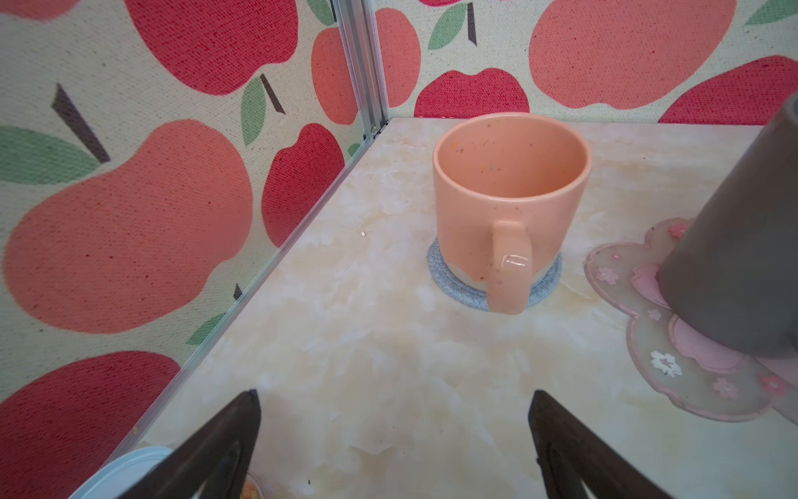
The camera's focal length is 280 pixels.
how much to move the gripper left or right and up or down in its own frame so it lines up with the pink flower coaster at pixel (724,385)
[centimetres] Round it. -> 19 centimetres to the right and 5 centimetres down
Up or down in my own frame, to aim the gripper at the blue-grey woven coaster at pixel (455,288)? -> down
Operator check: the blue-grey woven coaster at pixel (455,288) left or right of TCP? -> right
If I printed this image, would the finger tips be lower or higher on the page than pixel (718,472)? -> higher
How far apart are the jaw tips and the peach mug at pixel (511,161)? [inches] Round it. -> around 7 inches
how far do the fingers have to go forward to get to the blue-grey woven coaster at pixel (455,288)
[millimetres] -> around 122 millimetres
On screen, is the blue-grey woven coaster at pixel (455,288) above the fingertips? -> yes
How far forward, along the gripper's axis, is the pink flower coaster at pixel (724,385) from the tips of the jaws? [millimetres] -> around 44 millimetres
